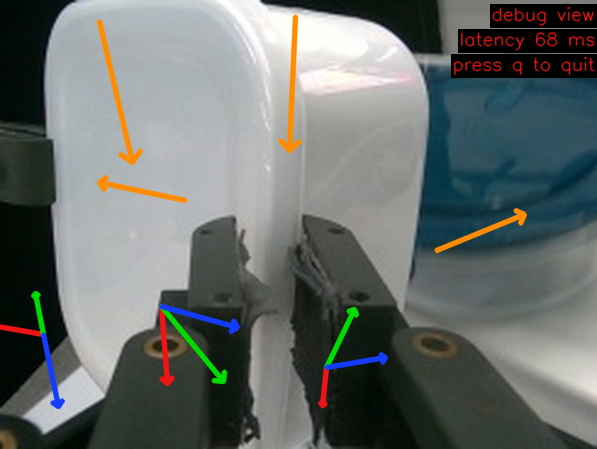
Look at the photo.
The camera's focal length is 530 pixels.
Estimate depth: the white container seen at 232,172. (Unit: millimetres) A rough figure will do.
Roughly 112 millimeters
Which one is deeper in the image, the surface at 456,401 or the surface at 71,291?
The surface at 71,291
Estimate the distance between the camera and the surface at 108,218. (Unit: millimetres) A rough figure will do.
Roughly 167 millimeters
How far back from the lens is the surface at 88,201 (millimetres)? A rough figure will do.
Roughly 173 millimeters
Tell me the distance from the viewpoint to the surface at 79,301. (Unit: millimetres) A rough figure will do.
Roughly 184 millimeters
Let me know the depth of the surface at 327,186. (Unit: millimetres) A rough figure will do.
Roughly 131 millimeters
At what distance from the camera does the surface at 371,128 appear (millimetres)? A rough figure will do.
Roughly 145 millimeters
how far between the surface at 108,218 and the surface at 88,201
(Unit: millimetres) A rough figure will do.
Roughly 13 millimeters
